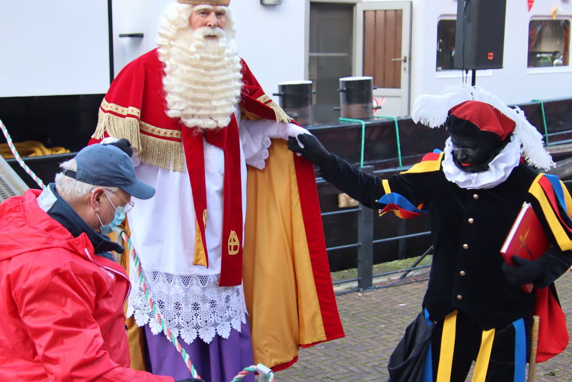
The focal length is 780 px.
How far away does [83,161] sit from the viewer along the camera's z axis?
2.22 m

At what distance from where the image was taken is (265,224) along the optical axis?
3912 mm

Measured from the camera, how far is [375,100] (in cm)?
1061

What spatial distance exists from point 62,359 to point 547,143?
30.2 feet

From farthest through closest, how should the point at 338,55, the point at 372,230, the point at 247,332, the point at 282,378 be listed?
the point at 338,55, the point at 372,230, the point at 282,378, the point at 247,332

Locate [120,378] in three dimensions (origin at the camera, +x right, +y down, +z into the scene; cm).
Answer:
(-43, 49, 201)

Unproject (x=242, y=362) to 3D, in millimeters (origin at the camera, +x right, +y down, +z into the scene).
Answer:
(-211, 830, 3800)

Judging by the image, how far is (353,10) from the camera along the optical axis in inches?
410

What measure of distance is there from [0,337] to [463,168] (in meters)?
1.91

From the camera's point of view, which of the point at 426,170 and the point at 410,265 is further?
the point at 410,265

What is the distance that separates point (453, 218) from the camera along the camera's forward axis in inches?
131

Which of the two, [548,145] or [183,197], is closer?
[183,197]

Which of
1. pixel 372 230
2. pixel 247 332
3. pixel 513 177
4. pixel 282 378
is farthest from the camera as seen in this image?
pixel 372 230

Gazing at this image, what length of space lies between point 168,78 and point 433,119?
121 centimetres

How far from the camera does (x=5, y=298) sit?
6.80 ft

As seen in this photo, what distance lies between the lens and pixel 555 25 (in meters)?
12.0

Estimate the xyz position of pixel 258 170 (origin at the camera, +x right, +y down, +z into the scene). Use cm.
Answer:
(-14, -10, 395)

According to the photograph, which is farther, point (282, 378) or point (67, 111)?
point (67, 111)

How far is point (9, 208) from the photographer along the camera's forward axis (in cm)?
224

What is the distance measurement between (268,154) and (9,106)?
491 cm

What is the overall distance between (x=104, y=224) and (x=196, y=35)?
1.54 m

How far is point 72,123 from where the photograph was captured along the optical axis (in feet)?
26.9

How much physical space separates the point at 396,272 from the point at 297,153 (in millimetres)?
4100
